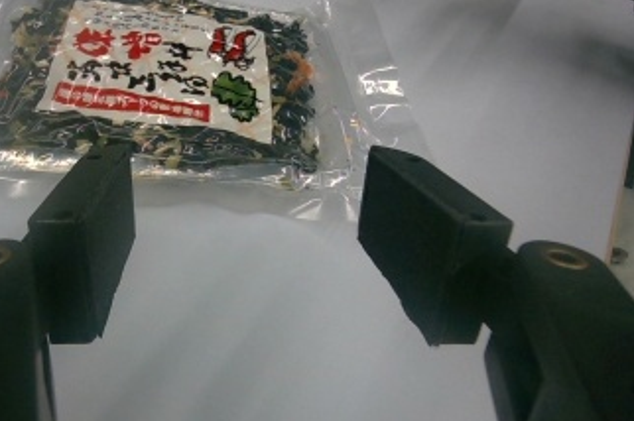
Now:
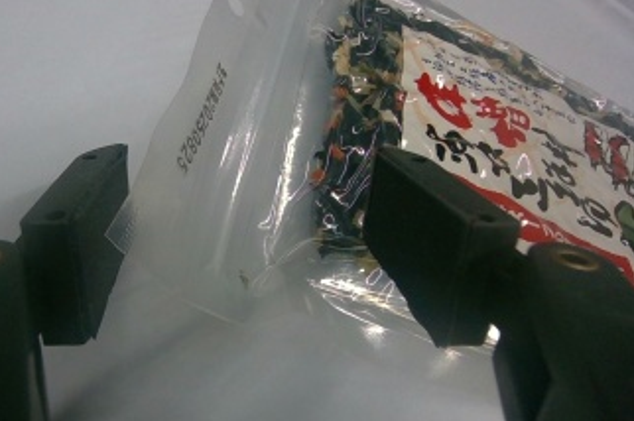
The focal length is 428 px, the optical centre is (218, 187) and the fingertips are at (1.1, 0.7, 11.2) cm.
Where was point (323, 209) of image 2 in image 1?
out of view
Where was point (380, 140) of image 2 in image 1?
[31, 80]
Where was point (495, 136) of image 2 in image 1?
[127, 55]
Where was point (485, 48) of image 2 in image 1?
out of view
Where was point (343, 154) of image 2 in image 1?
[0, 91]
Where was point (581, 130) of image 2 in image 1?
[211, 34]
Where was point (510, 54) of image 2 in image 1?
out of view
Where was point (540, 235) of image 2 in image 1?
[138, 106]
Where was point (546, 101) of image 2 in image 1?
[186, 22]
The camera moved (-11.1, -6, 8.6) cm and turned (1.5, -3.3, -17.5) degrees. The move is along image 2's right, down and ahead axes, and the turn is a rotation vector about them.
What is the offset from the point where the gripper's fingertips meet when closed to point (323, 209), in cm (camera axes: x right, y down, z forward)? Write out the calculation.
In image 1: out of view, so can't triangulate
Estimated depth ≈ 10.9 cm
Right of the camera = (x - centre x) × depth / focal length = (323 - 218) × 10.9 / 428 = 2.7 cm
Down from the camera = (y - centre y) × depth / focal length = (209 - 187) × 10.9 / 428 = 0.6 cm
Offset = (right, down, depth) - fingertips = (2.7, 0.6, 10.9) - (1.1, 0.7, 11.2) = (1.6, -0.1, -0.3) cm
Is that point where the fingertips would close? yes
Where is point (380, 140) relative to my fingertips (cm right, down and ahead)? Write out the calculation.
In image 1: (31, 80)
Lens distortion: small
Corrected for the turn = (31, 80) rotated by (-1.5, 3.3, 17.5) degrees = (98, 48)
Shift in x = 98 - 380 = -282 px
Pixels from centre = 98 - 218 = -120 px
Depth = (focal length × move right - pixels from centre × move ahead) / shift = (428 × (-11.1) - (-120) × 8.6) / (-282) = (-4750.8 - (-1032)) / (-282) = -3718.8 / (-282) = 13.2 cm
Right of the camera = (x - centre x) × depth / focal length = (380 - 218) × 13.2 / 428 = 5.0 cm
Down from the camera = (y - centre y) × depth / focal length = (140 - 187) × 13.2 / 428 = -1.4 cm
Offset = (right, down, depth) - fingertips = (5.0, -1.4, 13.2) - (1.1, 0.7, 11.2) = (3.9, -2.1, 2.0) cm
Is that point where the fingertips would close? no
